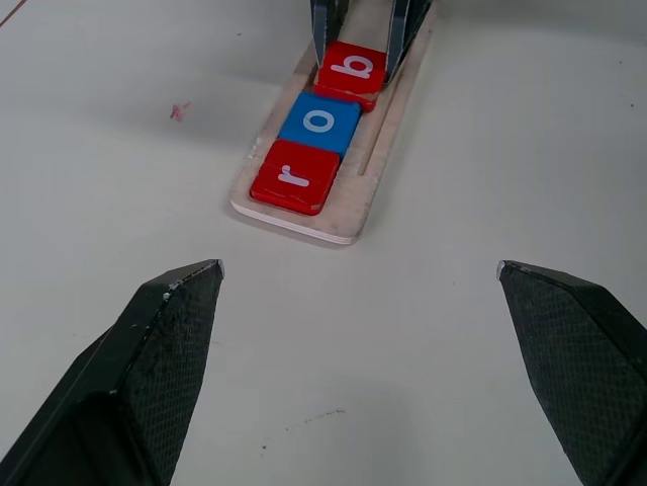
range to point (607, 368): 6.3cm
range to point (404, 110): 19.4cm
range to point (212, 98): 19.6cm
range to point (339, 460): 12.7cm
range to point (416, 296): 15.3cm
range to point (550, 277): 8.2cm
